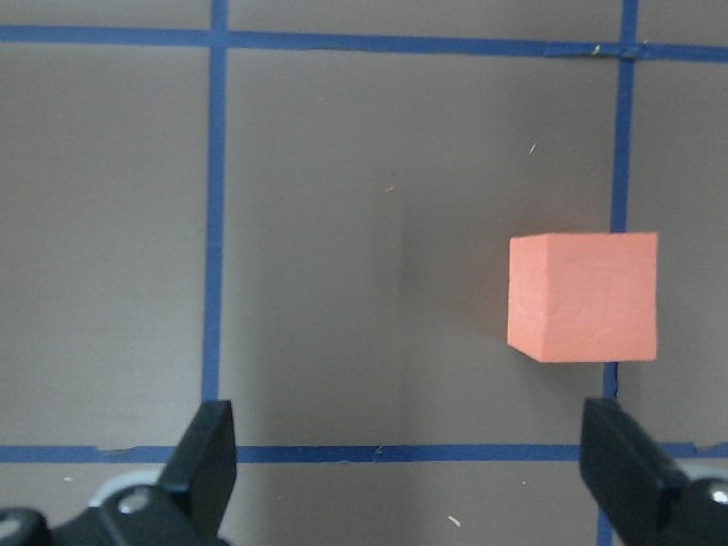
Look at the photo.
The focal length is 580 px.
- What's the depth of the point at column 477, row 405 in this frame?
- The depth is 34.9 cm.
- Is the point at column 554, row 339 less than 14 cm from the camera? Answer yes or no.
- no
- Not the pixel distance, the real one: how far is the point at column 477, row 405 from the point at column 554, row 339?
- Close to 8.0 cm.
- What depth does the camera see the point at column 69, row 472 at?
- It's about 33.8 cm away.
